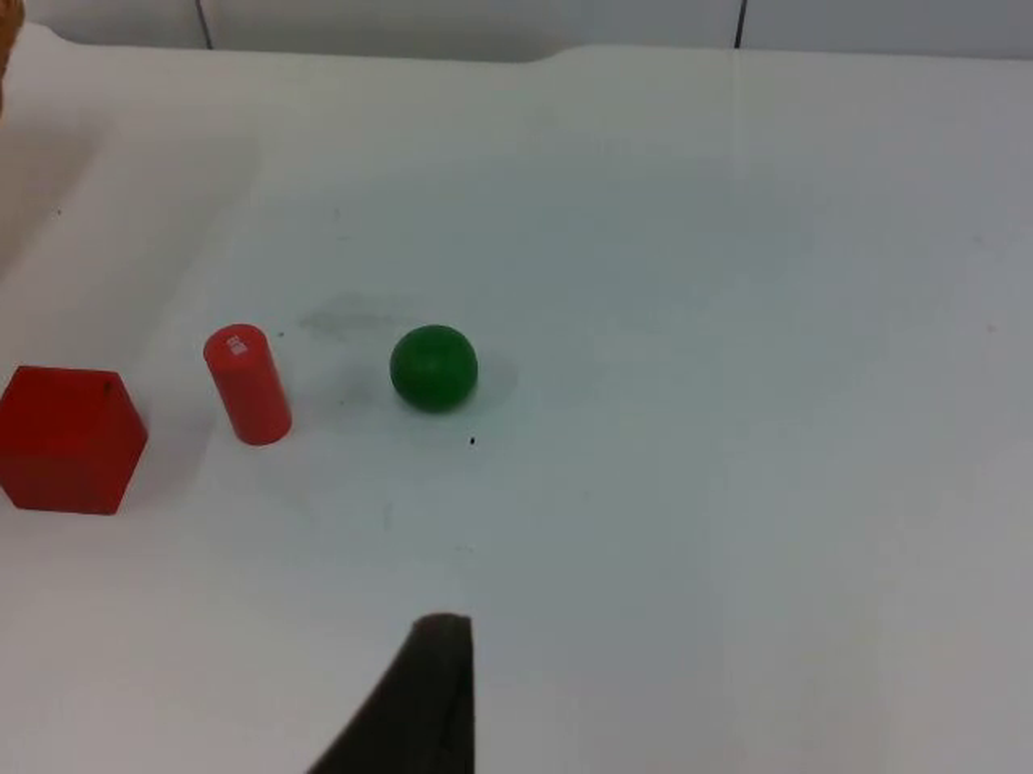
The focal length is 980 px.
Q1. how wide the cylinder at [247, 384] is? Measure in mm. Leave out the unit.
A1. 28

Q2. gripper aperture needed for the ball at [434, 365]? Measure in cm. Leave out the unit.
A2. 4.5

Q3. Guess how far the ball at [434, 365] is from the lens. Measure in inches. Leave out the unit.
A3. 19.2

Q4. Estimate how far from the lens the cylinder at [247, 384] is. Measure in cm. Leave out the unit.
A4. 46.4

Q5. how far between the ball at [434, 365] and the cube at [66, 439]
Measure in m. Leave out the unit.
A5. 0.170

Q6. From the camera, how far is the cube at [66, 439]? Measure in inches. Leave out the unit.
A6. 17.4

